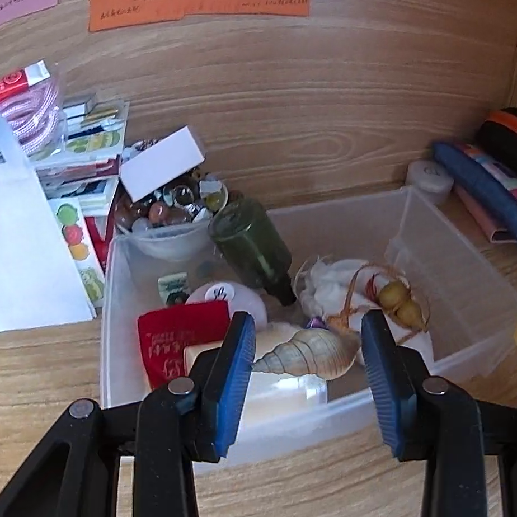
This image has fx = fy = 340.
**Question:** Destination is the blue pouch at x=501, y=197. Moving the green bottle at x=254, y=248 there: closer to the camera or farther from the camera?
(A) farther (B) closer
**Answer:** (A) farther

**Question:** I need the bin at x=473, y=264 at the green bottle at x=254, y=248. Do I move it left or right in the picture?
(A) right (B) left
**Answer:** (B) left

**Question:** The spiral seashell at x=310, y=354 won't move. To reach it, does the green bottle at x=254, y=248 go up or down in the image?
(A) up (B) down
**Answer:** (B) down

**Question:** Choose right or left: which side of the blue pouch at x=501, y=197 is the green bottle at x=254, y=248 on in the image?
(A) left (B) right
**Answer:** (A) left

